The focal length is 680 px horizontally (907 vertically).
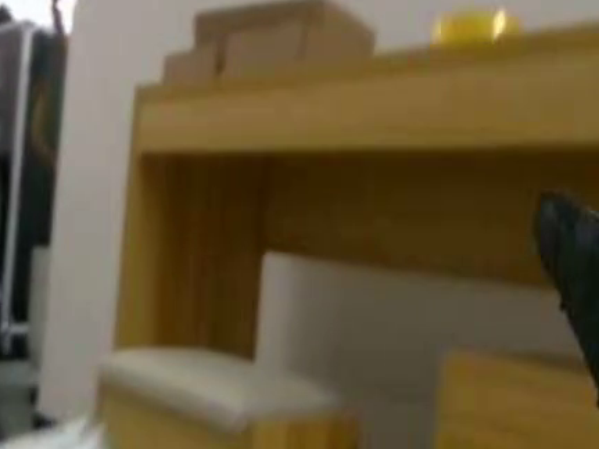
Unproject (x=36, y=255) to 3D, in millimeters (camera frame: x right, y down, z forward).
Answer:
(-1089, 96, 2674)

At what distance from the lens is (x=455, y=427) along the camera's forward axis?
2.756 feet

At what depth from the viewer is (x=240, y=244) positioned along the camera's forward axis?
1.466 m

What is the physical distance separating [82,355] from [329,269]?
934 mm

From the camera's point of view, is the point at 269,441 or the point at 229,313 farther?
the point at 229,313

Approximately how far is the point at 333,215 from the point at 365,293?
0.485ft

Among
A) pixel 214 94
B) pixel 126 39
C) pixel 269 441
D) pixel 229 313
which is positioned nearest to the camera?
pixel 269 441

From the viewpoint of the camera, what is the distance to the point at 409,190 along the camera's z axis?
4.264 ft

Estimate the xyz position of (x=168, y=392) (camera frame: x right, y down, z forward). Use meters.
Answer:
(-0.187, 0.178, 0.936)

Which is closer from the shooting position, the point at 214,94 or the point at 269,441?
the point at 269,441

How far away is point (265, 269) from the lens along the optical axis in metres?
1.620

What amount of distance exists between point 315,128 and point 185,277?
0.479 meters

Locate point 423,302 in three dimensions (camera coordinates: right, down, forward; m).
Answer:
(0.238, 0.116, 1.380)

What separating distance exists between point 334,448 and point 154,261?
50.6 cm

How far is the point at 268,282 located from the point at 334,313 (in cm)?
19.4

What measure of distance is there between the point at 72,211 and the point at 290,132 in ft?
4.350

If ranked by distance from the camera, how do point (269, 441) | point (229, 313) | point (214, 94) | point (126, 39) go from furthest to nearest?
point (126, 39) → point (229, 313) → point (214, 94) → point (269, 441)

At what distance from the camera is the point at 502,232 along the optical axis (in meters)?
1.185

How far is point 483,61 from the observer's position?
86.0 cm

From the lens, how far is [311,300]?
1544 mm

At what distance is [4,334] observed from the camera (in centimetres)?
266.5

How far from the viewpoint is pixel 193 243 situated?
4.463 ft

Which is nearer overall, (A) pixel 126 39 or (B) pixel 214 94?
(B) pixel 214 94
